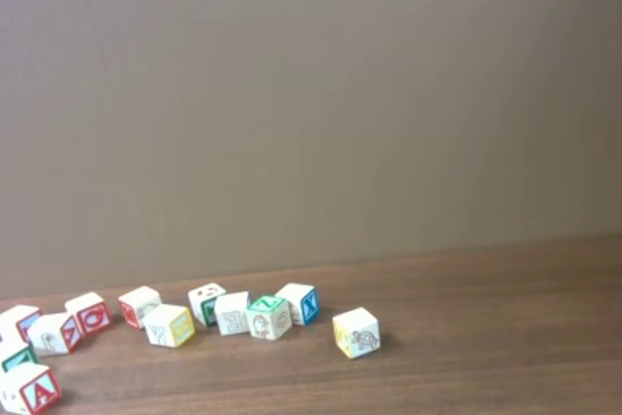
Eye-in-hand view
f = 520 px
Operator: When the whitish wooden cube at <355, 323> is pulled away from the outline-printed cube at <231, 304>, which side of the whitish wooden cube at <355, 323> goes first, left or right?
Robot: Right.
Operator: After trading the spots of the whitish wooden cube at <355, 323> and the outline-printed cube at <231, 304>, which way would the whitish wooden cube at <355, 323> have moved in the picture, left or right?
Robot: Left.
